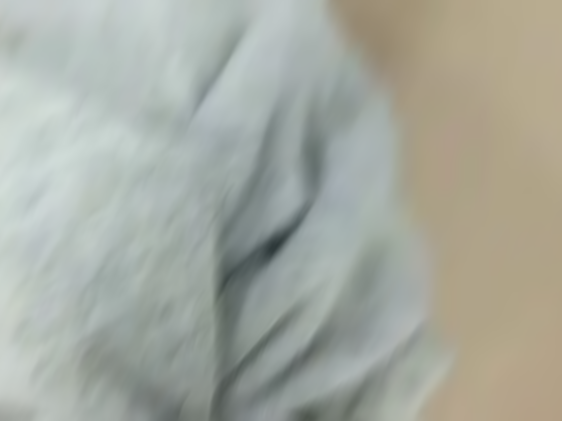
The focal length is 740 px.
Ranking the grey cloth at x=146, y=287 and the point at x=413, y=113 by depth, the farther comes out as the point at x=413, y=113.
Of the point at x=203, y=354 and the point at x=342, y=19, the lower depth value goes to the point at x=203, y=354.
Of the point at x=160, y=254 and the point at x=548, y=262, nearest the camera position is the point at x=160, y=254.
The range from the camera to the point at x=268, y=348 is 4.6 inches.
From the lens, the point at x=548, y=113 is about 12.7 inches away.
